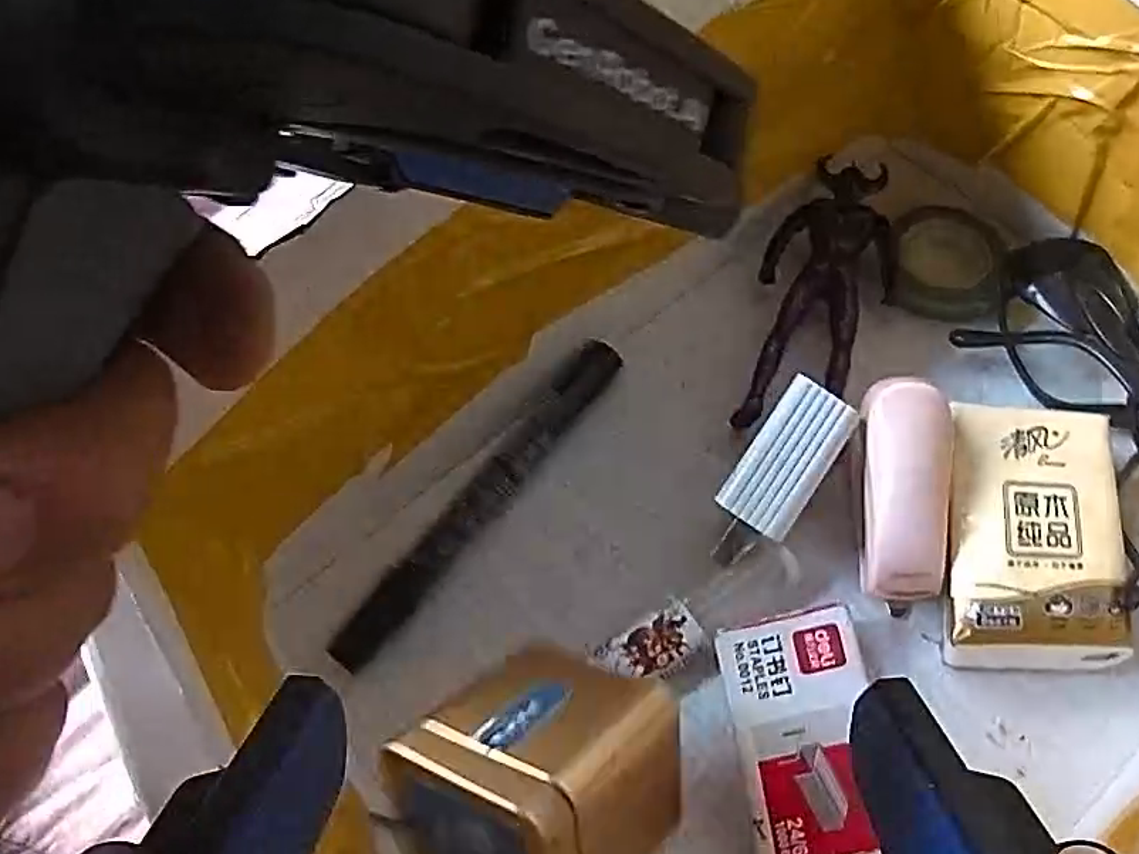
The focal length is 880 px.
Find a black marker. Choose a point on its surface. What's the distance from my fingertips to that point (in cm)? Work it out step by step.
Where the fingertips would meet: pixel (602, 700), depth ≈ 12.9 cm
Black marker: pixel (553, 415), depth ≈ 28.2 cm
Forward = object depth - fingertip depth = 28.2 - 12.9 = 15.3 cm
Right of the fingertips ≈ -1.5 cm
Down from the fingertips ≈ -5.0 cm
Straight-line distance = √(forward² + right² + down²) = √(15.3² + (-1.5)² + (-5.0)²) = 16.2 cm
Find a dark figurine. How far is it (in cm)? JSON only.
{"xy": [837, 223], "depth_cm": 29.4}
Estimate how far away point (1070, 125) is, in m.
0.24
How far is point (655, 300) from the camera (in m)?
0.30
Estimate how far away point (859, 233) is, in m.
0.29
